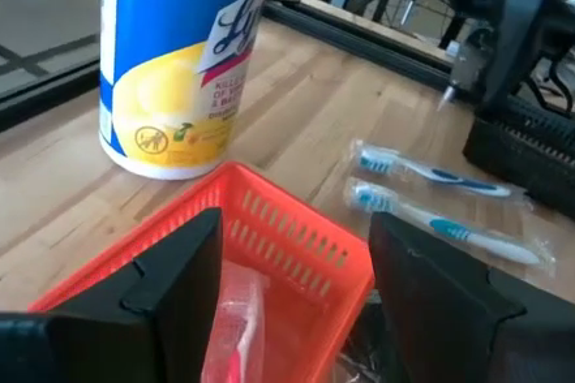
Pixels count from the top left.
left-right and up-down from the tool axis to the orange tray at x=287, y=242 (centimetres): 0.7 right; 8.4 down
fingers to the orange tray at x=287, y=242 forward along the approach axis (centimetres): 13.7
